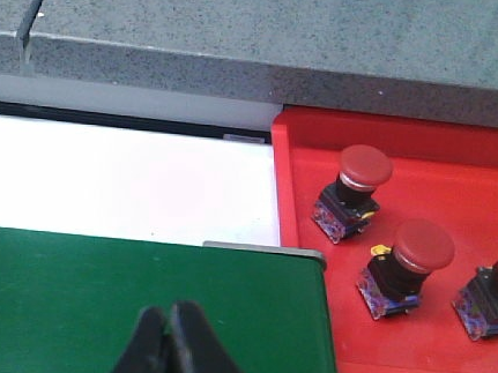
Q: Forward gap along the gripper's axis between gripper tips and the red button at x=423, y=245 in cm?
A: About 22.6 centimeters
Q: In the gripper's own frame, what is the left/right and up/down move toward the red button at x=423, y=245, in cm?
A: Right by 16.2 centimeters, down by 8.5 centimeters
